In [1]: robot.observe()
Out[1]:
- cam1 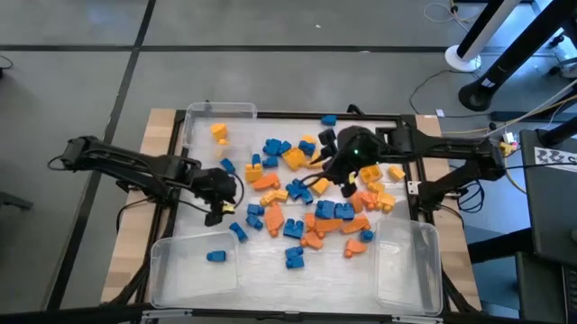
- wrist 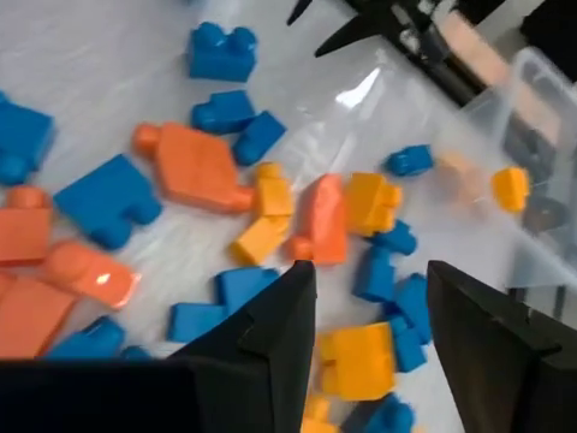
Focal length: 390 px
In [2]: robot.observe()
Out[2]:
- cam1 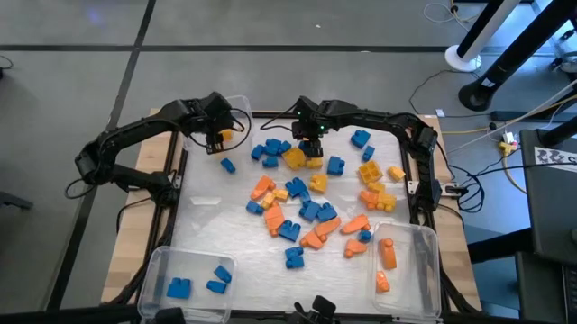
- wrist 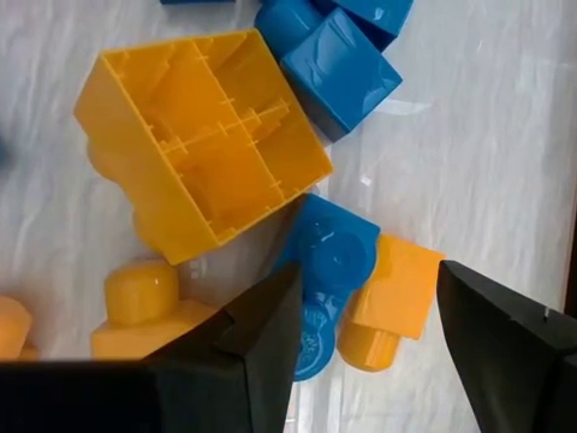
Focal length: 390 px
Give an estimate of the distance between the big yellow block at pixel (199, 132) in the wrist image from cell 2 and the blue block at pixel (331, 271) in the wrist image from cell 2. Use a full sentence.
The big yellow block at pixel (199, 132) in the wrist image from cell 2 and the blue block at pixel (331, 271) in the wrist image from cell 2 sit about 6.4 cm from each other.
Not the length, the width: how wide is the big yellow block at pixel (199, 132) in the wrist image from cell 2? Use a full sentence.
The physical width of the big yellow block at pixel (199, 132) in the wrist image from cell 2 comes out to 7.6 cm.
